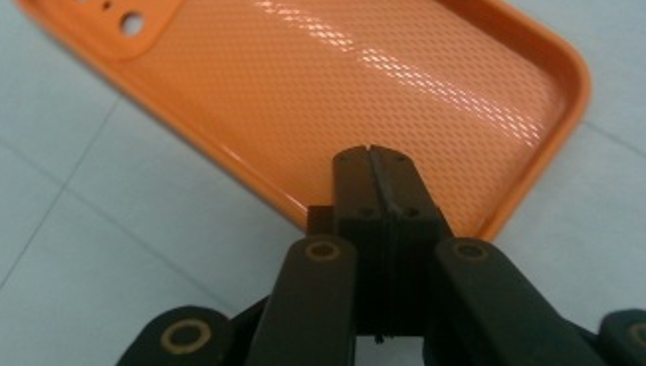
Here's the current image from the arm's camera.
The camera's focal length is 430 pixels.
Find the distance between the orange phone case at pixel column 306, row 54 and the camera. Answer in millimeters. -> 120 millimeters
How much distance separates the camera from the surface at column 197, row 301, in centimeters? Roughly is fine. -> 12 centimeters
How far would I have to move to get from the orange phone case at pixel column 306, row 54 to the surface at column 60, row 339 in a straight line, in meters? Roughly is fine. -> 0.11 meters
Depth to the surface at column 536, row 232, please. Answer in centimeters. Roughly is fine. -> 11 centimeters
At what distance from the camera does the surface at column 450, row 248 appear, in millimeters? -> 72 millimeters
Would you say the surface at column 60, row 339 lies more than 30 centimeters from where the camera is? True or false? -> False
